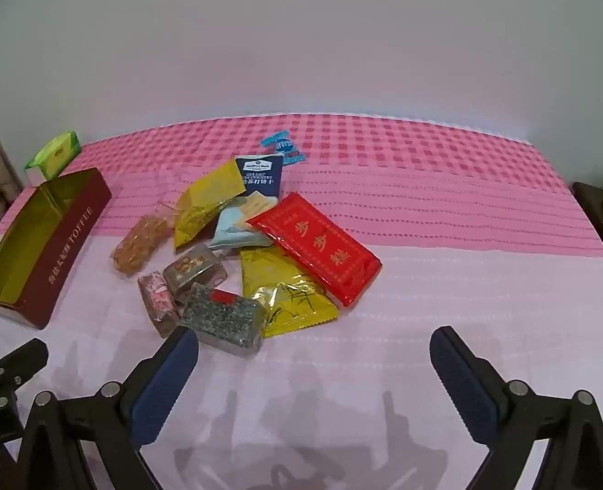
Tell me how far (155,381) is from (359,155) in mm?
357

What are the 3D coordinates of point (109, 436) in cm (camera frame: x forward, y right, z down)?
(4.5, -4.8, 4.7)

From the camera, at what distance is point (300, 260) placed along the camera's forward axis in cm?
21.9

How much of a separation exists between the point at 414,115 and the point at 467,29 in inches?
7.99

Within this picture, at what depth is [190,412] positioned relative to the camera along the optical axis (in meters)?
0.170

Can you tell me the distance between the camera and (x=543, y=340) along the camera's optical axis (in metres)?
0.177

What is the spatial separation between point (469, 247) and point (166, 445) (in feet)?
1.073

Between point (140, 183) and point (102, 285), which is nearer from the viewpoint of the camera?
point (102, 285)

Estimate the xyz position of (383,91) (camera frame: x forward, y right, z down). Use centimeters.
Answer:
(42.4, 14.0, -26.8)

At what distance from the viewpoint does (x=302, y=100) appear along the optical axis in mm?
454

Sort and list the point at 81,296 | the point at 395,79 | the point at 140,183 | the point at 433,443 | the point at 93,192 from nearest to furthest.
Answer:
the point at 433,443, the point at 81,296, the point at 93,192, the point at 140,183, the point at 395,79

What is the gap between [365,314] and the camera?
217 millimetres

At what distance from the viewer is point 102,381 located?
0.181m

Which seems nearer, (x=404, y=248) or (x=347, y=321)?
(x=347, y=321)

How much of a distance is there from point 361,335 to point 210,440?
0.141 m

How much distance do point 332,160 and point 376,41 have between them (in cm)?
23.4

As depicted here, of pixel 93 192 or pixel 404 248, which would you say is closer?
pixel 404 248

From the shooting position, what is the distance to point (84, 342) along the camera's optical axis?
20.4cm

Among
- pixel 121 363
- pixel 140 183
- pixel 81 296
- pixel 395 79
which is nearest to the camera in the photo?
pixel 121 363

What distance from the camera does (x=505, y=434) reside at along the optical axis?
0.044 m

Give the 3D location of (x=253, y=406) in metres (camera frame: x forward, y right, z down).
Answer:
(0.174, -0.035, 0.114)

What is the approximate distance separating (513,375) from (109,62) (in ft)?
2.553

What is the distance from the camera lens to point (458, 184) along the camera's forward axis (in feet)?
1.049
